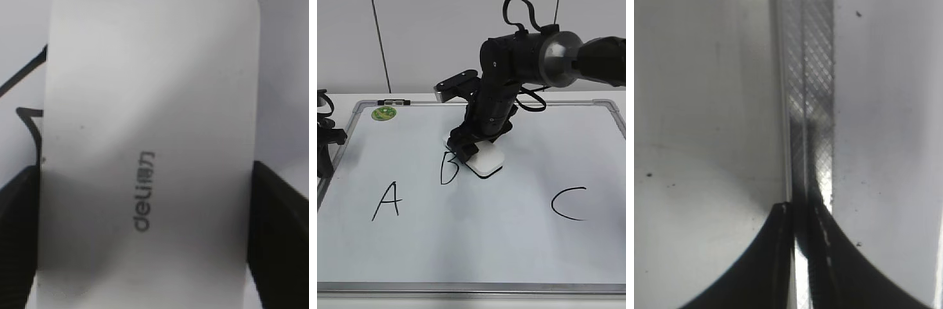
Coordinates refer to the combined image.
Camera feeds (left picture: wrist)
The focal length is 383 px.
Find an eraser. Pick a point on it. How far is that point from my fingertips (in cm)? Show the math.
Where the fingertips would meet: pixel (141, 188), depth ≈ 12.1 cm
Eraser: pixel (148, 138), depth ≈ 10.5 cm
Ahead = object depth - fingertip depth = 10.5 - 12.1 = -1.6 cm
Right of the fingertips ≈ 0.2 cm
Down from the fingertips ≈ -1.7 cm
Total distance = √(ahead² + right² + down²) = √((-1.6)² + 0.2² + (-1.7)²) = 2.3 cm
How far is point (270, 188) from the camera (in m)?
0.098
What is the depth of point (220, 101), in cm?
10.6
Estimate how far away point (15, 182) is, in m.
0.102
